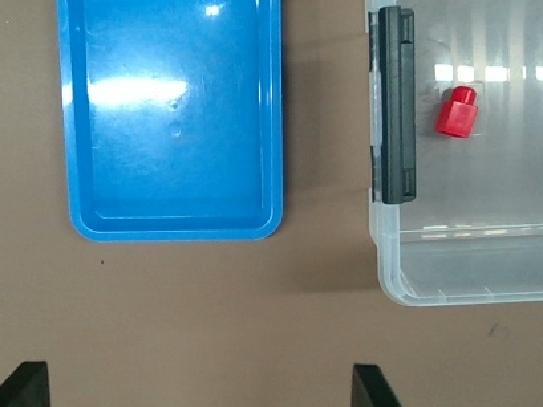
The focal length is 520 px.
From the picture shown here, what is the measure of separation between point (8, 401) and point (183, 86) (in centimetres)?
55.1

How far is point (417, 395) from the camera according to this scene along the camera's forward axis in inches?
28.10

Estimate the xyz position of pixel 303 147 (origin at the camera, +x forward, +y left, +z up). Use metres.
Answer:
(0.655, -0.039, 0.070)

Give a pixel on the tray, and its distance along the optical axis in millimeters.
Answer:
(171,96), 636 millimeters

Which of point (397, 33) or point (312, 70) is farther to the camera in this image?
point (312, 70)

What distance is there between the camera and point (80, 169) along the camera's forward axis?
625 millimetres

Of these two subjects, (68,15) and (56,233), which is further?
(56,233)

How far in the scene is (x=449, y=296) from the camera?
49.3cm

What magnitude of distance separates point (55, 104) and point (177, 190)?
189mm

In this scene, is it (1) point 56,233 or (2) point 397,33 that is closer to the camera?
(2) point 397,33

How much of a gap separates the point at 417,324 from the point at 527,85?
332 millimetres

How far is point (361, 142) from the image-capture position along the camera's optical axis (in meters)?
0.657

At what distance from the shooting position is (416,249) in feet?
2.191

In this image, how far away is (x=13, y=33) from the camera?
2.021ft

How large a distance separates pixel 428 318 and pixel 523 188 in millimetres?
206

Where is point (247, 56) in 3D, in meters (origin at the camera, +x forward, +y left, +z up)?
(0.634, 0.030, 0.182)

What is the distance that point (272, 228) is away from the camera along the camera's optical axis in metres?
0.639

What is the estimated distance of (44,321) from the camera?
67.4 centimetres
